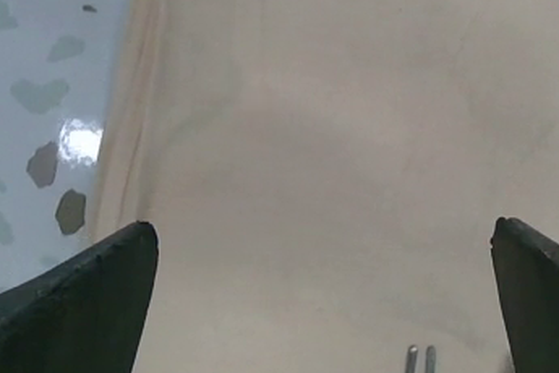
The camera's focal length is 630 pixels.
Tell me the distance from the viewpoint to the cloth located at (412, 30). (Unit: mm) A rough figure will do.
Answer:
About 262 mm
Left or right: where is the cloth relative to the jaws?
Answer:
Right
